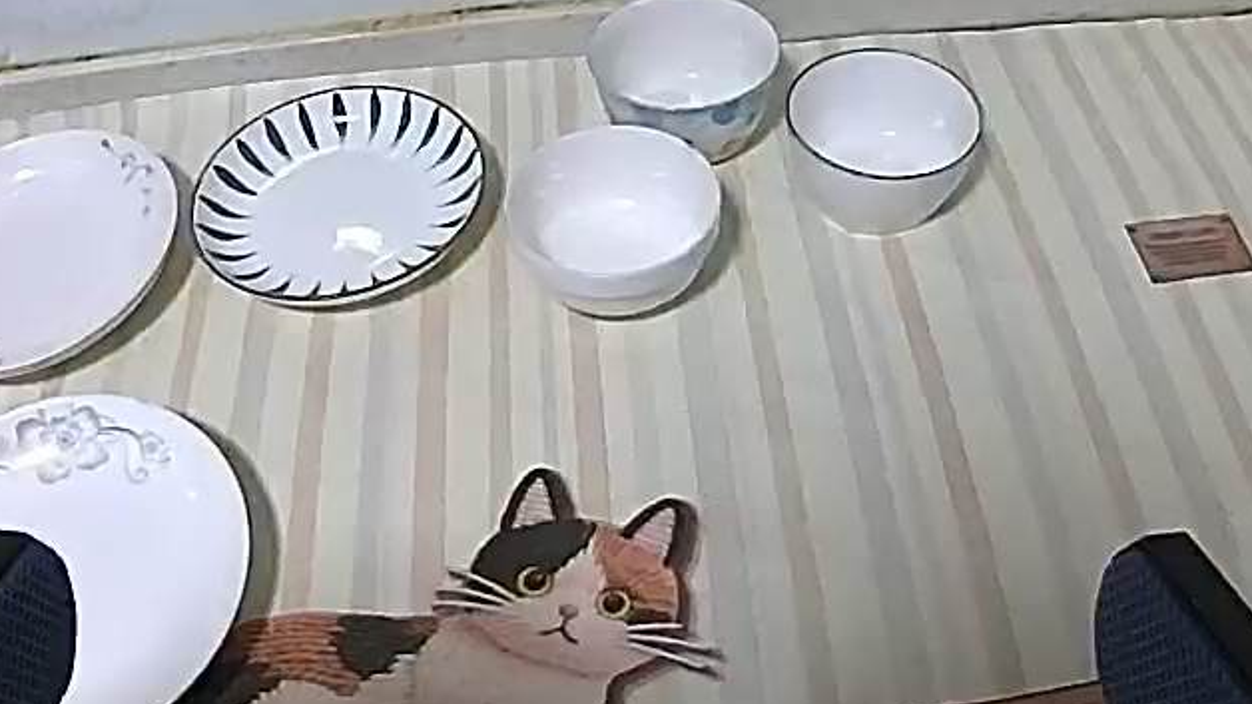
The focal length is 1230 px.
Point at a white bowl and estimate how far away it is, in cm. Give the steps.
Pixel: (619, 214)
Endpoints: (505, 221), (718, 221)
Size in the image = 718 - 505 = 213 px
Actual size ≈ 11.9 cm
Distance = focal length × actual size / size in the image = 1230 × 11.9 / 213 = 68.7 cm
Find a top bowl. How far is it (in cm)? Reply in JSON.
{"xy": [674, 62], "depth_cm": 75.4}
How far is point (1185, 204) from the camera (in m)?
0.707
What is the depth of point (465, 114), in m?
0.807
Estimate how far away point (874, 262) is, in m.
0.696
